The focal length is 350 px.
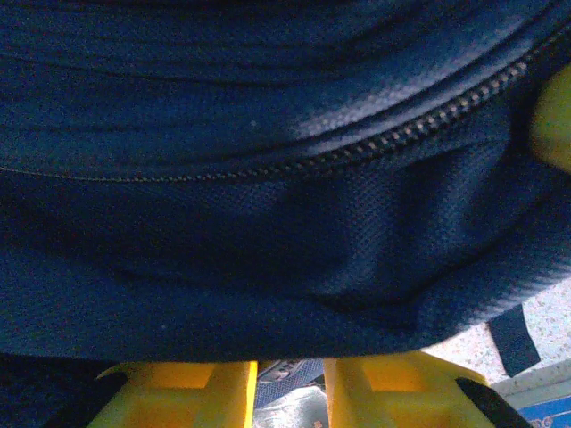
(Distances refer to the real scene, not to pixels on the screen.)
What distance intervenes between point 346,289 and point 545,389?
235 millimetres

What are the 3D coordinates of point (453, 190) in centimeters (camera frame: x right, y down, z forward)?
(2.9, -0.4, 5.9)

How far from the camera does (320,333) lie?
0.195 feet

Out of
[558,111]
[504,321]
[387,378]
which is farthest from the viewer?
[504,321]

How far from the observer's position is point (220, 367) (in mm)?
68

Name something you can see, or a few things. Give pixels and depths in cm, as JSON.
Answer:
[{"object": "backpack", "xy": [268, 224], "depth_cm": 6.4}]

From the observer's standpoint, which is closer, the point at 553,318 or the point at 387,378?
the point at 387,378

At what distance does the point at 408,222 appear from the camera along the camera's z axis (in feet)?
0.203

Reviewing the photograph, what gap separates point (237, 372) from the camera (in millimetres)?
65

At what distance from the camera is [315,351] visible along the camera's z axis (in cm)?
6.0

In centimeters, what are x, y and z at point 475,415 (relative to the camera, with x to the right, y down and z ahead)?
(2.9, 3.1, 5.3)

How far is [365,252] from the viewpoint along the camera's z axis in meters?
0.063

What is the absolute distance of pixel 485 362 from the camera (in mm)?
215

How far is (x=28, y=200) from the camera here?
0.066m

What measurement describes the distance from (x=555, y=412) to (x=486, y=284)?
22.2cm

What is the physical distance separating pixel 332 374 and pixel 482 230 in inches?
1.60

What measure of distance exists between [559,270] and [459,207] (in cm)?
1.7

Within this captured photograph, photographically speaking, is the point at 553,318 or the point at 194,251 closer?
the point at 194,251
